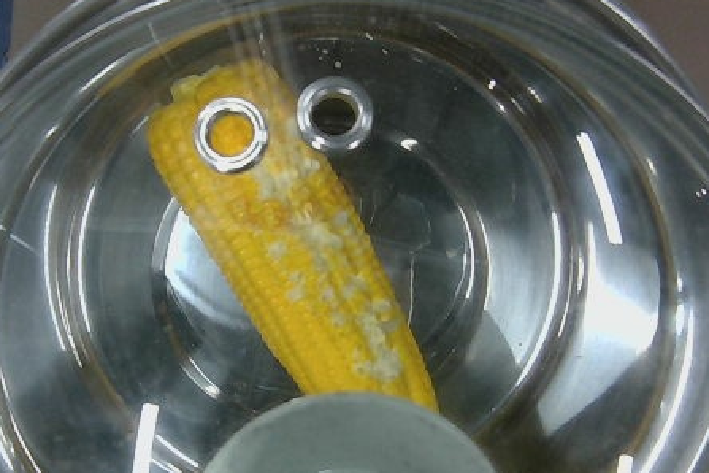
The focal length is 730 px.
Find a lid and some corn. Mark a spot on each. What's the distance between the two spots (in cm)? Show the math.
Lid: pixel (576, 243), depth ≈ 25.8 cm
Corn: pixel (278, 223), depth ≈ 24.1 cm
Gap in the image plane ≈ 10.5 cm
Depth gap = 25.8 − 24.1 = 1.7 cm
Total distance = √(gap in the image plane² + depth gap²) = √(10.5² + 1.7²) = 10.6 cm
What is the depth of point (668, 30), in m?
0.301
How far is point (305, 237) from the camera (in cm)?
24.4
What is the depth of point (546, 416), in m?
0.276
